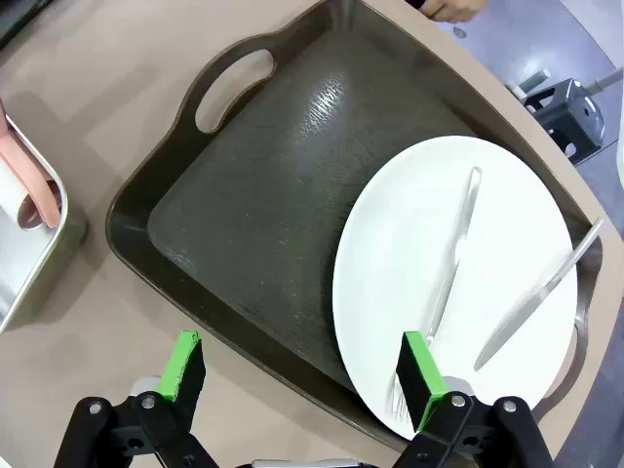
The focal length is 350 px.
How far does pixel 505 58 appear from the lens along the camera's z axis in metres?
1.32

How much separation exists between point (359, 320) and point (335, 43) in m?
0.23

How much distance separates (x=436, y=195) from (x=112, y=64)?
29.1 centimetres

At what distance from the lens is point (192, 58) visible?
0.25 m

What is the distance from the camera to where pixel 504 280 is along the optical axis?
283 mm

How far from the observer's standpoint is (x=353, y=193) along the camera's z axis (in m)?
0.26

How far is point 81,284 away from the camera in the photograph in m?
0.21

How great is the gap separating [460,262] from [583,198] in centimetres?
21.5

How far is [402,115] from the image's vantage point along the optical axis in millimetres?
282

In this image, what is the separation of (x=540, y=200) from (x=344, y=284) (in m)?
0.22

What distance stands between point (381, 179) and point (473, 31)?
1.56 m

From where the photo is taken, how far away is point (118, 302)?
0.22m

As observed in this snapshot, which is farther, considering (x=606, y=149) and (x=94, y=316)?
(x=606, y=149)

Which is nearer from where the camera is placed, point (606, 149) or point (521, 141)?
point (521, 141)

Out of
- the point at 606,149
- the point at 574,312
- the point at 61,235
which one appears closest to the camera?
the point at 61,235

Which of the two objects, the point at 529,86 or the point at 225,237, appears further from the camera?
the point at 529,86

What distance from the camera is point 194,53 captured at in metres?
0.25

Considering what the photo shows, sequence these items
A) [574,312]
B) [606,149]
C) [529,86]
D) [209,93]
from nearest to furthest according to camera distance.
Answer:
[209,93] → [574,312] → [529,86] → [606,149]

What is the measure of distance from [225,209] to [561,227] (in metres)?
0.32

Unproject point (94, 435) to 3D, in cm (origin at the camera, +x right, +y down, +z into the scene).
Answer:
(-5.6, 4.9, 6.8)

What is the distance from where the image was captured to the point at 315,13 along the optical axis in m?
0.25

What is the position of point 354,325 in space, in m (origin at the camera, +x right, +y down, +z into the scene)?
(0.028, 0.057, 0.235)

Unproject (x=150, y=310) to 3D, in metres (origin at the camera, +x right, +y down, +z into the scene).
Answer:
(-0.113, 0.048, 0.224)
